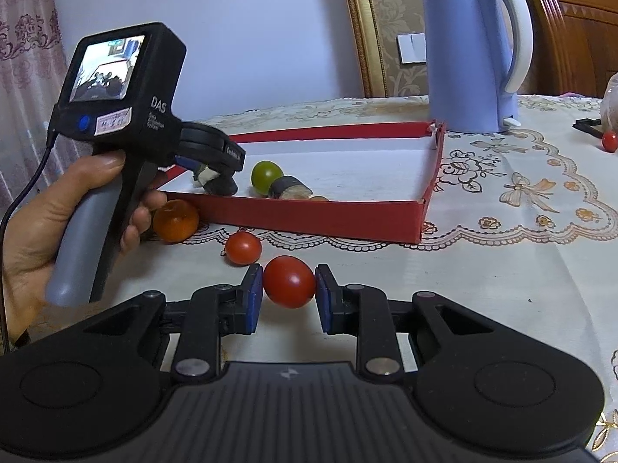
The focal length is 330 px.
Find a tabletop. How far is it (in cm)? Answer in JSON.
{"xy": [487, 278], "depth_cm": 17.1}
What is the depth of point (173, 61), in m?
0.193
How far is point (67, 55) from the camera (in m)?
1.149
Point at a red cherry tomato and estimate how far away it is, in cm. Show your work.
Position in the image: (290, 281)
Opposite edges: (289, 255), (289, 308)
Size in the image = 308 − 255 = 53 px
True size ≈ 2.2 cm
Depth = focal length × true size ÷ size in the image = 330 × 2.2 ÷ 53 = 13.7 cm
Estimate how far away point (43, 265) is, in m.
0.164
